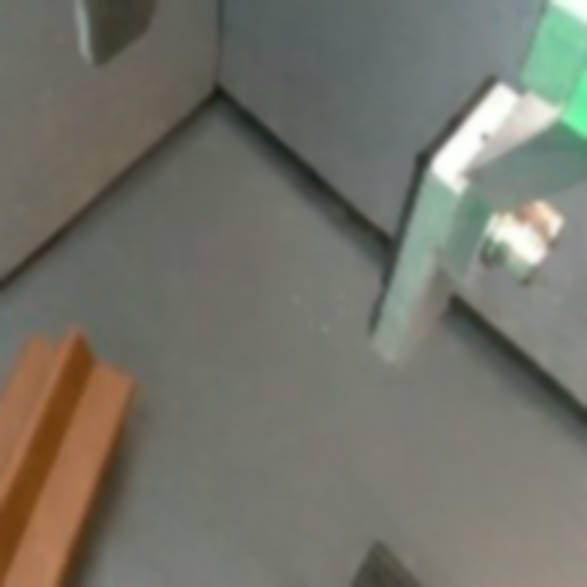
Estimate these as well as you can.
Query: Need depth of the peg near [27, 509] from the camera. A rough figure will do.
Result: 24 cm
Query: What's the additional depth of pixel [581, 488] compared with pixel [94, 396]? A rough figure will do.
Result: 5 cm
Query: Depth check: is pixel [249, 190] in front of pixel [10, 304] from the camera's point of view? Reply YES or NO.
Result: NO
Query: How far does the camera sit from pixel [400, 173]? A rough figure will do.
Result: 36 cm
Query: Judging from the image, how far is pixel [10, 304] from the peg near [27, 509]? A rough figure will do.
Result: 11 cm
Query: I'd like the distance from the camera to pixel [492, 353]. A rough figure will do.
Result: 35 cm
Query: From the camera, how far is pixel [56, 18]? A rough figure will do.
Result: 34 cm
